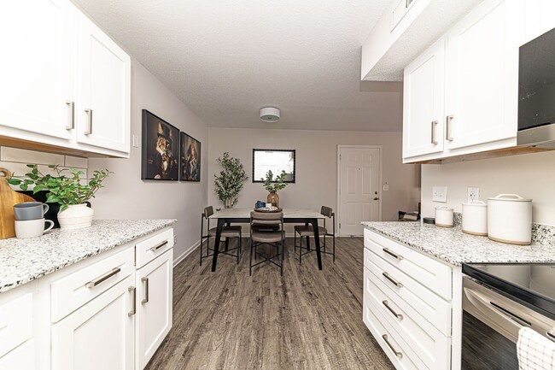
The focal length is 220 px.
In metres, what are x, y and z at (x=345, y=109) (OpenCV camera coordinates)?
(1.13, -1.26, 3.70)

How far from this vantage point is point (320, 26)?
1.74 meters

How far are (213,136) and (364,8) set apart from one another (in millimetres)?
3931

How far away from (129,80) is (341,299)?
2.69 m

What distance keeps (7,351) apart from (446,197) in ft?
7.85

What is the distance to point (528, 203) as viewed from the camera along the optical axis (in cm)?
111

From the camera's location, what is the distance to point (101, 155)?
5.19 ft

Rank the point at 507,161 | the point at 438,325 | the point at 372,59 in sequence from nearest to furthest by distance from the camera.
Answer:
1. the point at 438,325
2. the point at 507,161
3. the point at 372,59

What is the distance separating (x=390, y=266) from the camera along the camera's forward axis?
1.37 metres

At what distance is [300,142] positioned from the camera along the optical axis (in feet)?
16.6

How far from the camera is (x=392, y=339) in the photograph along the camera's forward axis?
1.35 meters

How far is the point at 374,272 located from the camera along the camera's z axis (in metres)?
1.61

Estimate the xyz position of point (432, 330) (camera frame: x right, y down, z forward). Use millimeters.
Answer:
(706, 661, 1008)

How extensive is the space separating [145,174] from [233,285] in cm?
158

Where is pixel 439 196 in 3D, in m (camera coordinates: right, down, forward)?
(1.33, 0.10, 1.82)

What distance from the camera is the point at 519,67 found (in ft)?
3.09

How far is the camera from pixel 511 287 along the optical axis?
0.69m

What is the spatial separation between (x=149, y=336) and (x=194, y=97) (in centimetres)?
293

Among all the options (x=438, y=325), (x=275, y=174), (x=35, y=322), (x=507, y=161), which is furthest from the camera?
(x=275, y=174)

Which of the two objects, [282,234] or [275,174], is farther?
[275,174]

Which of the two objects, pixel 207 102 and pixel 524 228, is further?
pixel 207 102

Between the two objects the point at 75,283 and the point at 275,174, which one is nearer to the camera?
the point at 75,283

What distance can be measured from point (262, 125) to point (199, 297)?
3422mm
